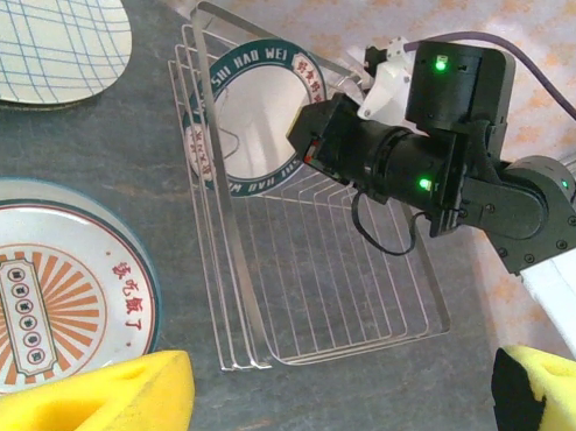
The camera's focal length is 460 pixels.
Input: In this wrist-camera shot, is the green-rimmed plate at pixel (254, 113) to the right or the left of the sunburst plate at pixel (39, 294)?
Output: right
Input: With the sunburst plate at pixel (39, 294) as the fixed target, is the green-rimmed plate at pixel (254, 113) moved down or up in the image?
Output: down
